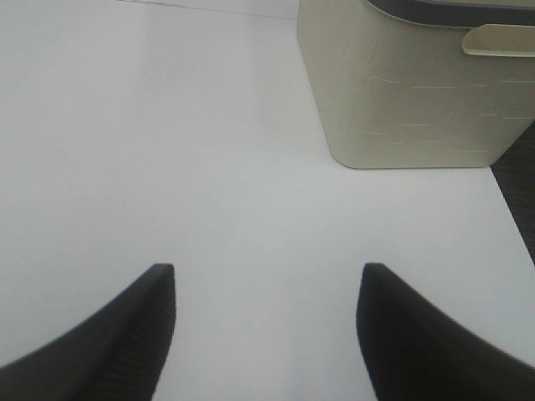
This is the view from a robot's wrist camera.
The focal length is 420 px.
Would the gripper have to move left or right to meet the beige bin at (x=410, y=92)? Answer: right
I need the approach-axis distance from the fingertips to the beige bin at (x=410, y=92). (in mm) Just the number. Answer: 290
